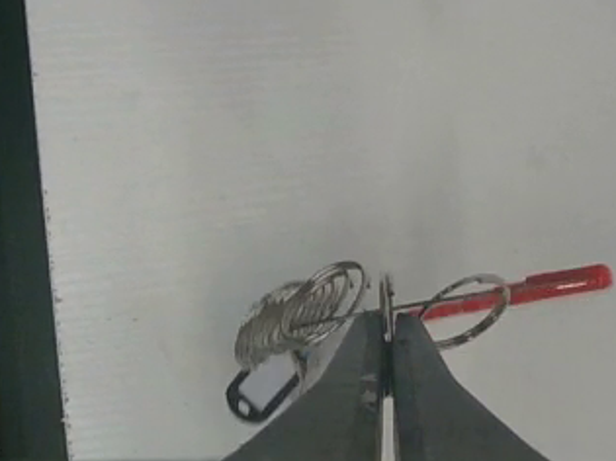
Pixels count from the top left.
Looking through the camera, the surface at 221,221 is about 35.7 cm away.
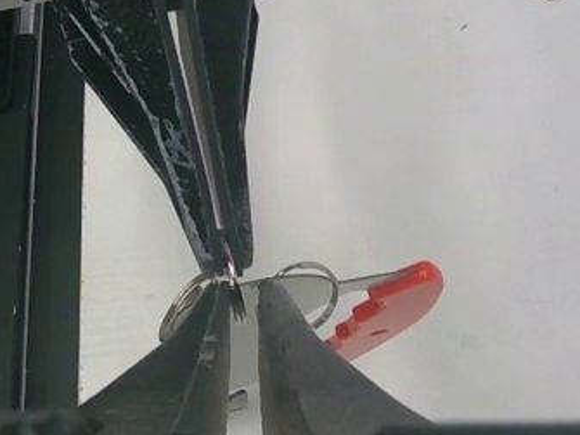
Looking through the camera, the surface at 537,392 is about 39.2 cm away.
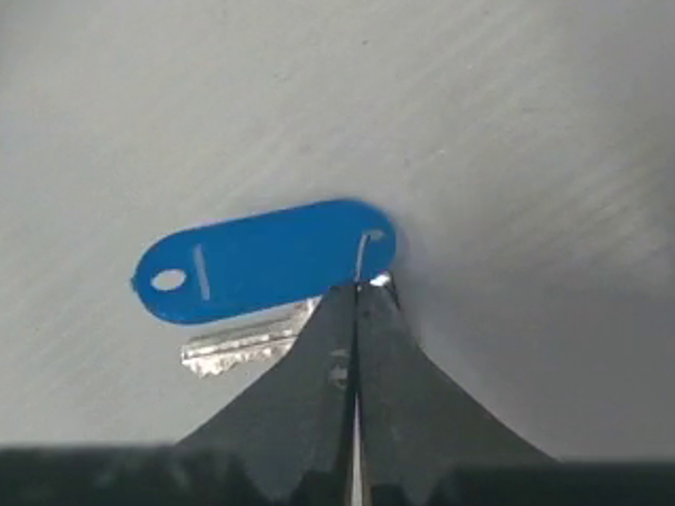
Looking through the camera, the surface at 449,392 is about 9.7 cm away.
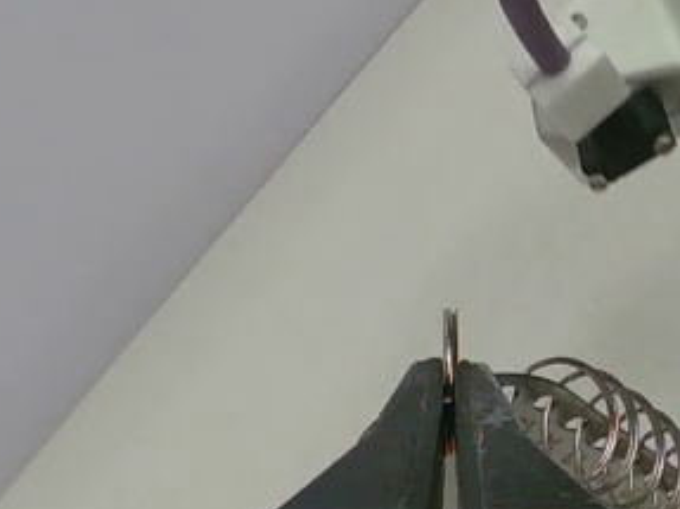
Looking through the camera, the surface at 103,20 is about 65.2 cm away.
